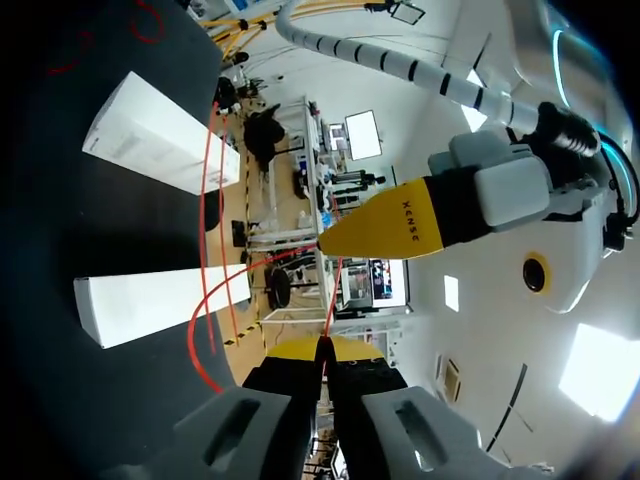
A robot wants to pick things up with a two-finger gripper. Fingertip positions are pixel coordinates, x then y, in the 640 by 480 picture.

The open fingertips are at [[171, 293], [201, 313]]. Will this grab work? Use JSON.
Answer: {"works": true}

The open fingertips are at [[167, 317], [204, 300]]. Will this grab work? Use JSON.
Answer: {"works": false, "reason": "slips"}

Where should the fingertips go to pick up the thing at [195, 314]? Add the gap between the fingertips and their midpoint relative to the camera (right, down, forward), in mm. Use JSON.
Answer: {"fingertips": [[183, 286], [202, 329]], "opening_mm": 58, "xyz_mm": [-149, 73, 196]}

